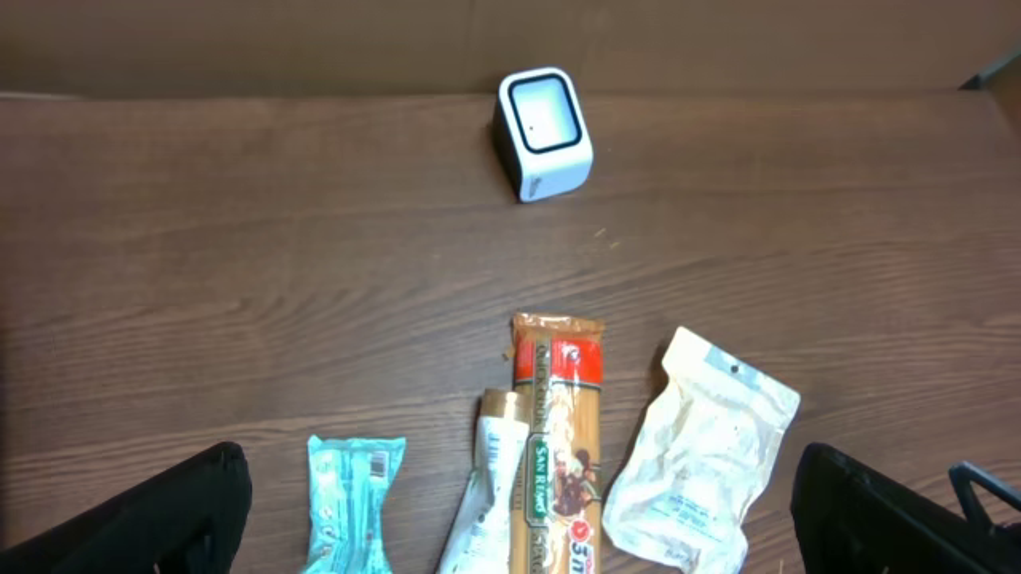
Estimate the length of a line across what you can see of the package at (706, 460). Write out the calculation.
True span ≈ 14.2 cm
Endpoints: (640, 434), (766, 484)
Apparent span = √((766 - 640)² + (484 - 434)²) = 136 px
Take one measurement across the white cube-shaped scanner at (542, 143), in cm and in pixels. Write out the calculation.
True span ≈ 14.0 cm
Endpoints: (521, 72), (557, 194)
Apparent span = √((557 - 521)² + (194 - 72)²) = 127 px
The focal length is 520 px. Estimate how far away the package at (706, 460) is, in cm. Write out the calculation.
Depth = focal length · true span / apparent span = 520 · 14.2 / 136 = 54.3 cm
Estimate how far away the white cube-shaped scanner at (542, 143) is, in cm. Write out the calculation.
Depth = focal length · true span / apparent span = 520 · 14.0 / 127 = 57.3 cm
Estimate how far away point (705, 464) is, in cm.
51.1
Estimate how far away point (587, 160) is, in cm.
58.3
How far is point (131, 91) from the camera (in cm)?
57.8
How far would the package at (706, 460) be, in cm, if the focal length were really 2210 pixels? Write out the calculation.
Depth = focal length · true span / apparent span = 2210 · 14.2 / 136 = 230.8 cm
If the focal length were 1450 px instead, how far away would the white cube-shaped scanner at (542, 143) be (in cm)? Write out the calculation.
Depth = focal length · true span / apparent span = 1450 · 14.0 / 127 = 159.8 cm
